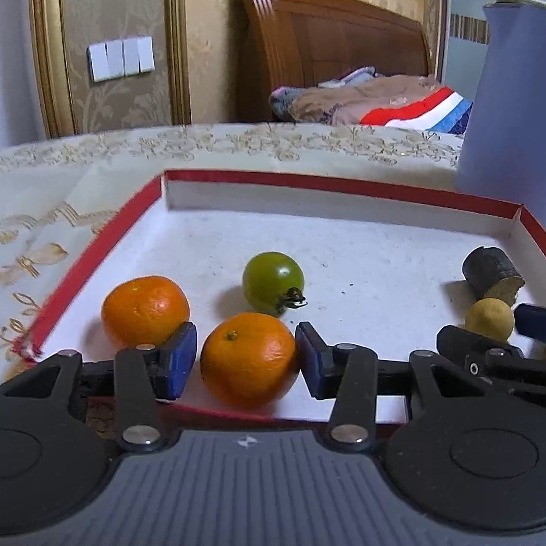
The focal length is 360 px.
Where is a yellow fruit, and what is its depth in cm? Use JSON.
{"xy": [490, 318], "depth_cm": 15.9}
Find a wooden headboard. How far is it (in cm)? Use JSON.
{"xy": [306, 35], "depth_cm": 109.8}
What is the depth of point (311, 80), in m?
1.163
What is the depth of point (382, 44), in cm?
151.2
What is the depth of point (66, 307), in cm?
17.1
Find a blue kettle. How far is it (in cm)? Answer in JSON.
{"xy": [535, 129], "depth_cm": 23.8}
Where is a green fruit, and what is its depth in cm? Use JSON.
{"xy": [272, 279], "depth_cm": 18.6}
